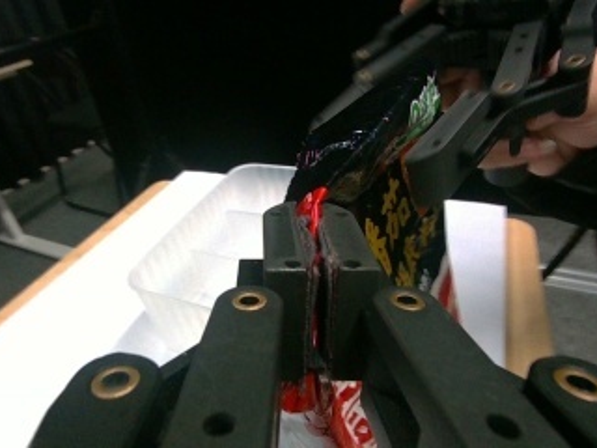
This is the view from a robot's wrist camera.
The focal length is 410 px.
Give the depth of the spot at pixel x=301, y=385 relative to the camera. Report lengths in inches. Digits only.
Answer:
3.4
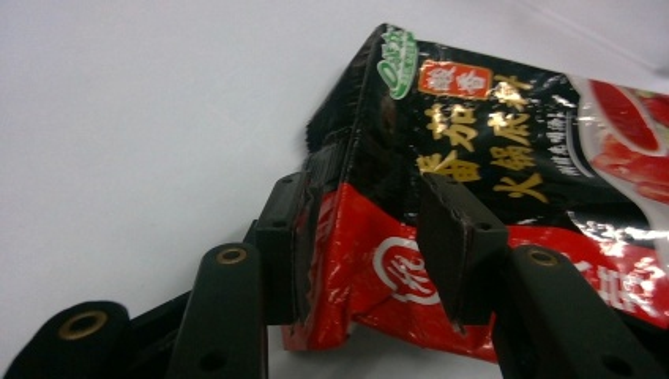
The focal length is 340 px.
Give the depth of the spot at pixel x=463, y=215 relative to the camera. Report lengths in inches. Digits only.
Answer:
3.0
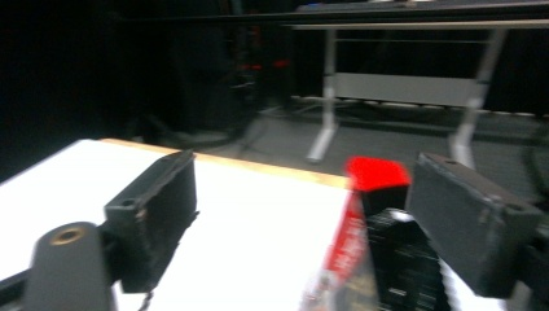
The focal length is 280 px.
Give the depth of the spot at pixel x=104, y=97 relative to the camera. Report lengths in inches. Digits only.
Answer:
56.6
